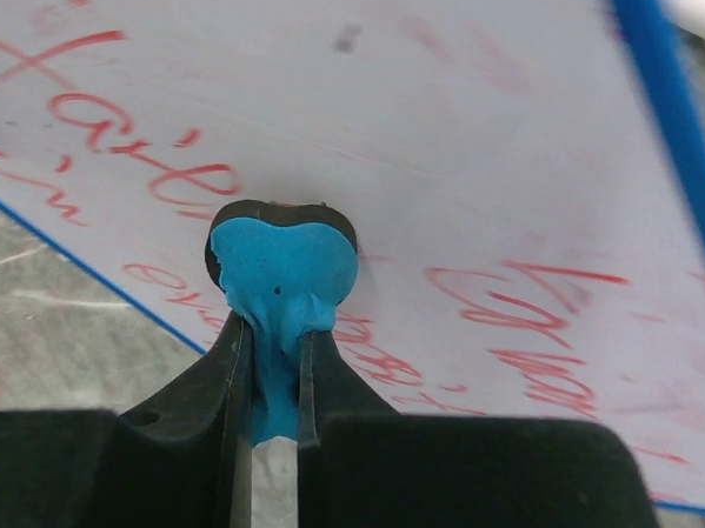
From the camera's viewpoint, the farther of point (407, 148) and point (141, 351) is point (141, 351).
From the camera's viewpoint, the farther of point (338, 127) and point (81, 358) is point (81, 358).
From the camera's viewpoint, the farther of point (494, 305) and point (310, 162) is point (494, 305).
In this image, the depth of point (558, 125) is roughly 0.098 m.
